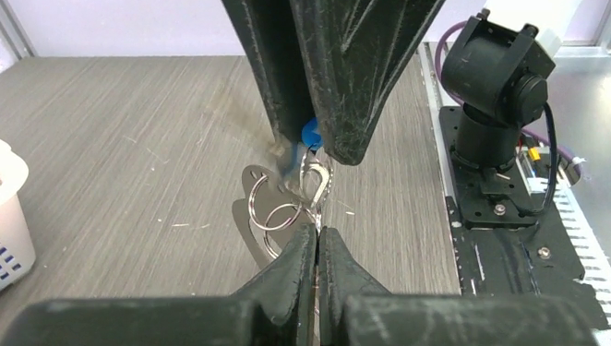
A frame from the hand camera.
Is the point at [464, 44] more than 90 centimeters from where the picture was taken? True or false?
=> false
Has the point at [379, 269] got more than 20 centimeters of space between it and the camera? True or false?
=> true
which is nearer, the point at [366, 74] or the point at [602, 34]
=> the point at [366, 74]
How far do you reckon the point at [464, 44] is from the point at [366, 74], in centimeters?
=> 26.1 centimeters
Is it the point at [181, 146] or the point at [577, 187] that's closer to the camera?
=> the point at [577, 187]
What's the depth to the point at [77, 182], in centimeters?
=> 46.5 centimeters
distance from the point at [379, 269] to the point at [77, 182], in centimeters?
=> 35.5 centimeters
